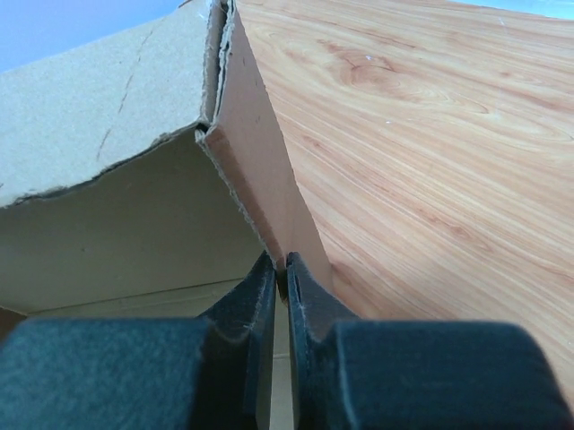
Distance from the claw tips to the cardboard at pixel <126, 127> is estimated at eighty-three millimetres.
